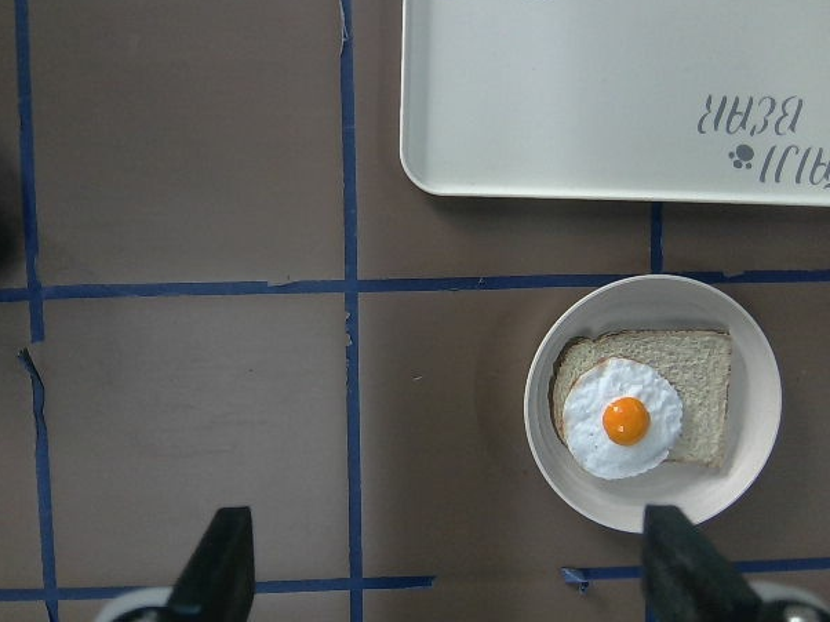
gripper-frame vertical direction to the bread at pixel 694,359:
down
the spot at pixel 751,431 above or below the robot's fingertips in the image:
above
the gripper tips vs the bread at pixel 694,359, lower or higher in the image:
lower
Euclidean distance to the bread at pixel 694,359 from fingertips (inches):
15.7
